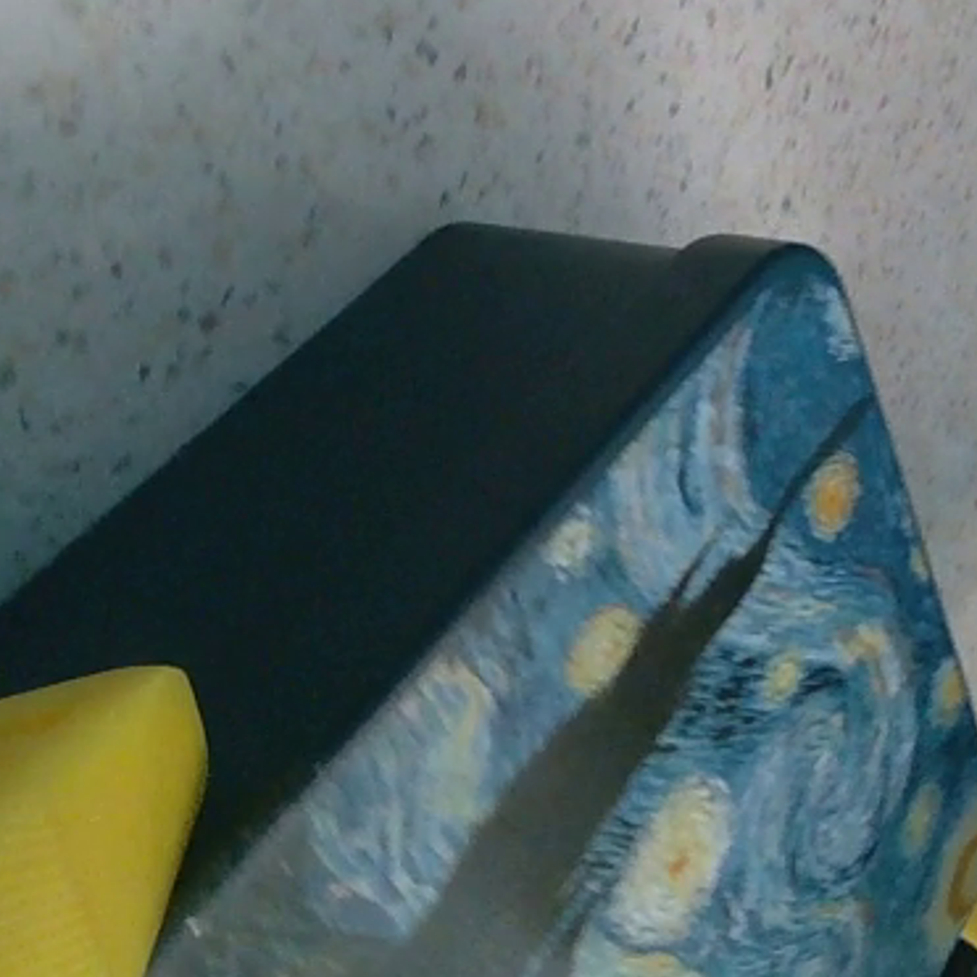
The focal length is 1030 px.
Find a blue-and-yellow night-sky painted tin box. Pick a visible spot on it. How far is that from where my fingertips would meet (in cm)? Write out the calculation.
Where the fingertips would meet: pixel (640, 725), depth ≈ 9.3 cm
Blue-and-yellow night-sky painted tin box: pixel (707, 720), depth ≈ 13.8 cm
Ahead = object depth − fingertip depth = 13.8 − 9.3 = 4.5 cm
Right of the fingertips ≈ 1.0 cm
Down from the fingertips ≈ 1.6 cm
Distance = √(ahead² + right² + down²) = √(4.5² + 1.0² + 1.6²) = 4.9 cm
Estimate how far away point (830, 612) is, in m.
0.157
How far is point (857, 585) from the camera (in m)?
0.161
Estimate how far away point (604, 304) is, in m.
0.140
